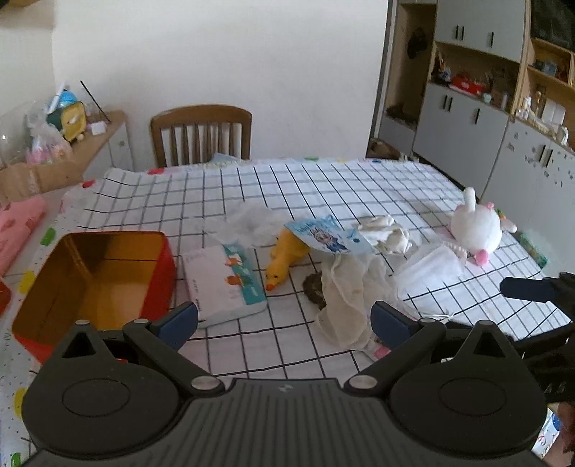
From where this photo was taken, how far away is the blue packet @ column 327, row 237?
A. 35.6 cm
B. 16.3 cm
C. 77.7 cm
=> A
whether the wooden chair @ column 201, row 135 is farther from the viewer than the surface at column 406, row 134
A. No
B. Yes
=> A
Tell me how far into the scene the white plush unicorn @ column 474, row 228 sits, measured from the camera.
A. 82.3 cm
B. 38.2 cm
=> B
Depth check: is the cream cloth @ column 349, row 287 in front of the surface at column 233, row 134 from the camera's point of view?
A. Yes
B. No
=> A
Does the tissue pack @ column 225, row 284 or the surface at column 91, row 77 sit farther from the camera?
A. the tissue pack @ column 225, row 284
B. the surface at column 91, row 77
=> B
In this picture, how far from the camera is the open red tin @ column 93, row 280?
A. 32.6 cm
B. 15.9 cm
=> A
